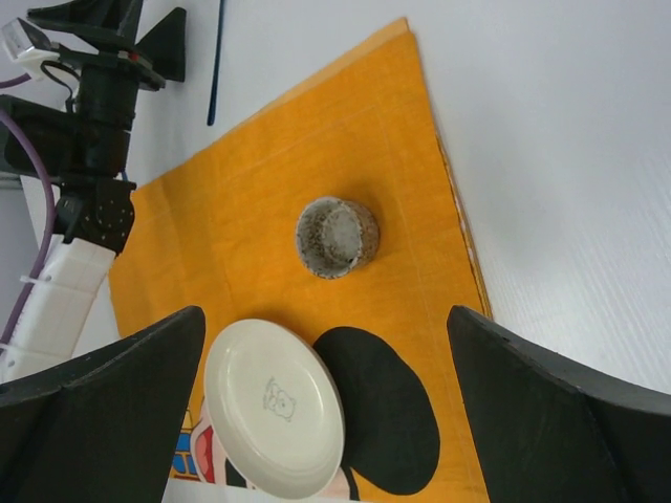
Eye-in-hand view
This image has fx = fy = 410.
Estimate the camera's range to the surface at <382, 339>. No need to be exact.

That's 38 cm.

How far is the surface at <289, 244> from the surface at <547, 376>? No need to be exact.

About 36 cm apart.

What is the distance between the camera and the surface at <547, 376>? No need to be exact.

8 cm from the camera.

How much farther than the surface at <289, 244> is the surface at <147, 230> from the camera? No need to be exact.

About 15 cm further away.

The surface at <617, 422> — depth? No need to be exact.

Estimated at 6 cm.

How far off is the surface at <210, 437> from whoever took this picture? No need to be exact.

54 cm.

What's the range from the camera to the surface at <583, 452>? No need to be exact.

Estimated at 7 cm.

